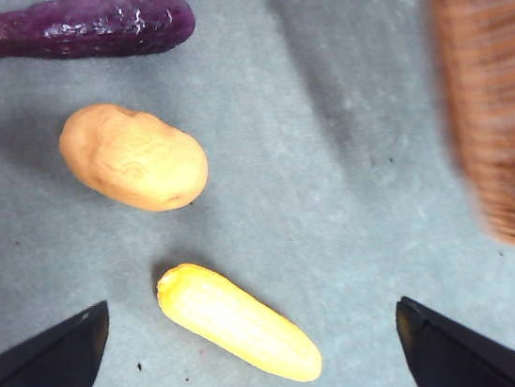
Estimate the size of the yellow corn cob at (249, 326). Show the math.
Physical span ≈ 13.3 cm
Endpoints: (161, 278), (321, 366)
Span in pixels = √((321 - 161)² + (366 - 278)²) = 183 px
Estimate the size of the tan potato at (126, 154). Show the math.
Physical span ≈ 9.2 cm
Endpoints: (63, 131), (205, 183)
Span in pixels = √((205 - 63)² + (183 - 131)²) = 151 px
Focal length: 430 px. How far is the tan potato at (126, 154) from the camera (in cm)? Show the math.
Distance from the camera = focal length × physical span / span in pixels = 430 × 9.2 / 151 = 26.2 cm
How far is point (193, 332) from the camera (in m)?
0.307
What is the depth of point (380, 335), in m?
0.376
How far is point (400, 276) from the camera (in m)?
0.402
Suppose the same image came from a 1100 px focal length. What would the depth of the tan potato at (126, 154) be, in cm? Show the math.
Distance from the camera = focal length × physical span / span in pixels = 1100 × 9.2 / 151 = 67.0 cm
